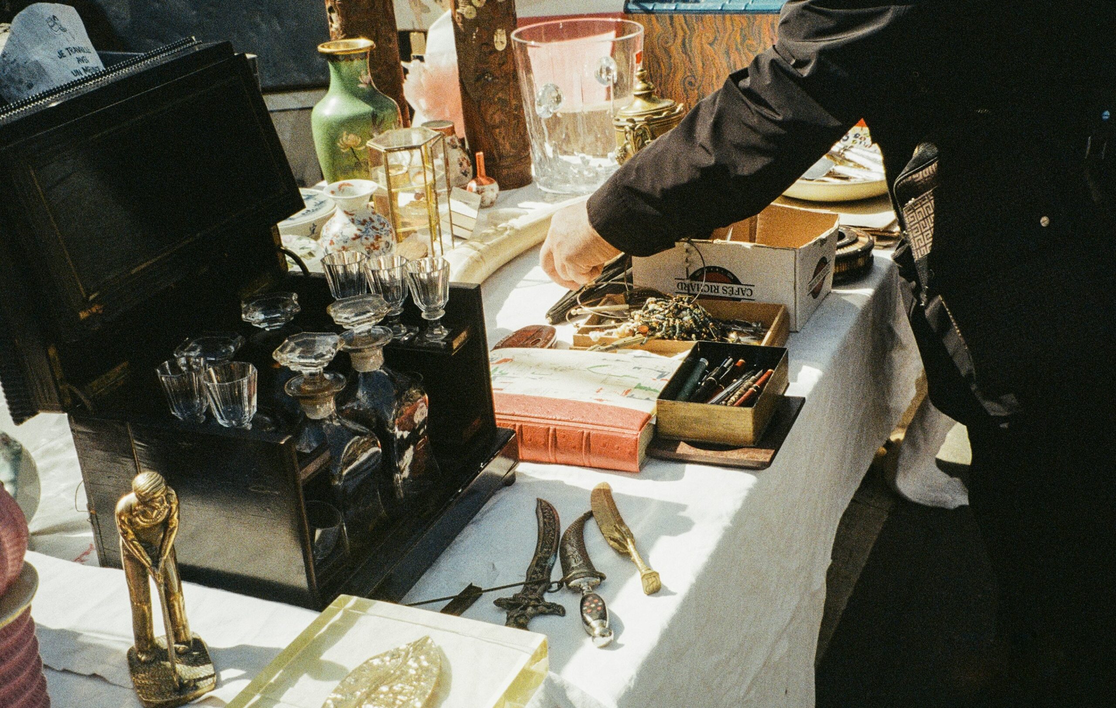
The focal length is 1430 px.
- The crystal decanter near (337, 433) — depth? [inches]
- approximately 51.8 inches
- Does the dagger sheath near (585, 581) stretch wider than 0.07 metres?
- no
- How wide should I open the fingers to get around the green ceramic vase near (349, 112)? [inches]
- approximately 4.9 inches
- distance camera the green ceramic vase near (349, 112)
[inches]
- approximately 82.5 inches
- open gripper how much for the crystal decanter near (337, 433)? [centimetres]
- approximately 6.5 centimetres
